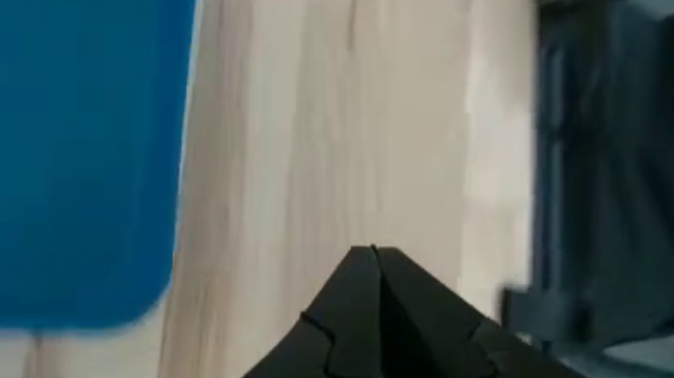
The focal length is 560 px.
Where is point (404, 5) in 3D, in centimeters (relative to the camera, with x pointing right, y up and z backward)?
(3.6, 9.9, -29.7)

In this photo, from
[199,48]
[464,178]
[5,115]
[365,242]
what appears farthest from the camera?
[464,178]

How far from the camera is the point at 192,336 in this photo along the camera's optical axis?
0.231m

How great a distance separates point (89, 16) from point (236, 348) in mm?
153

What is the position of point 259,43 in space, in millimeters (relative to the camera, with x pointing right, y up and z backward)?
(-37, 69, -260)

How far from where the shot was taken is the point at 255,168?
0.252m

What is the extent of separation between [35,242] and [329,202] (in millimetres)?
126

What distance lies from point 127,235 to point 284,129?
3.36 inches

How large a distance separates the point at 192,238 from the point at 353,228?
0.252ft

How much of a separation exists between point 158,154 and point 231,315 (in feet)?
0.248

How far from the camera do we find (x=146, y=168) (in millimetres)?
229

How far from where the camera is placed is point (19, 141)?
211mm

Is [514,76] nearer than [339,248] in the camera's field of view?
No

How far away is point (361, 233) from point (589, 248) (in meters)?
0.151

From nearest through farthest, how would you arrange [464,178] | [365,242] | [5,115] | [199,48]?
[5,115]
[199,48]
[365,242]
[464,178]

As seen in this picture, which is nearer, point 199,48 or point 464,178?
point 199,48

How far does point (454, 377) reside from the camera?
0.062m

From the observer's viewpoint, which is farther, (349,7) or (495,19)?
(495,19)

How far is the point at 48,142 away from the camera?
21.5 cm

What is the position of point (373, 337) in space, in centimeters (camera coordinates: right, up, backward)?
(0.5, -1.9, -7.0)

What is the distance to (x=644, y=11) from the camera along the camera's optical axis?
0.383m

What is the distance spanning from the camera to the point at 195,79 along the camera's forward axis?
0.245 m

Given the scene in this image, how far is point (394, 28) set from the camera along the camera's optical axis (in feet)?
0.961
